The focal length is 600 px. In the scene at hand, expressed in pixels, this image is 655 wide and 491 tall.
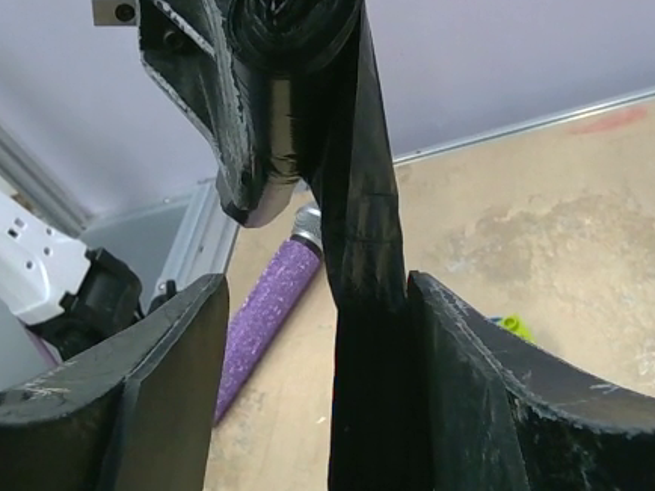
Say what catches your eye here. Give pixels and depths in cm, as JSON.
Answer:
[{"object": "strip", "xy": [369, 295], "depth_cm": 11.5}]

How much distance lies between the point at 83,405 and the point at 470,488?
2.24 inches

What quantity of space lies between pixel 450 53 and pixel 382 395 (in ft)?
1.799

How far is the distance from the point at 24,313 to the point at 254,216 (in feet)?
1.311

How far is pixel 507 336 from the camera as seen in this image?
102 millimetres

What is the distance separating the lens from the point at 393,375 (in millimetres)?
118

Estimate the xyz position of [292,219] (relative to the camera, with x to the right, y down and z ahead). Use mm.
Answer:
(-40, -29, 664)

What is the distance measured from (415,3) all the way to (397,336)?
524 millimetres

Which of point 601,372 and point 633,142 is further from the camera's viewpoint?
point 633,142

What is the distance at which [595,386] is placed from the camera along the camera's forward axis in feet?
0.259

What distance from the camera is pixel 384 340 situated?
117 millimetres

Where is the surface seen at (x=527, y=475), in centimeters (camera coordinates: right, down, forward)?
(2.2, 2.5, 6.6)

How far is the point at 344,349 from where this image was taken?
0.116 meters

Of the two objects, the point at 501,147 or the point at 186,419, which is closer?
the point at 186,419

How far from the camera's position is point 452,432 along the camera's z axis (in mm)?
101

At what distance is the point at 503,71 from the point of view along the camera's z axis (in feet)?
2.003

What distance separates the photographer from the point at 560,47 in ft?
1.913

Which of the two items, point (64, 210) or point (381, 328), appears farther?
point (64, 210)
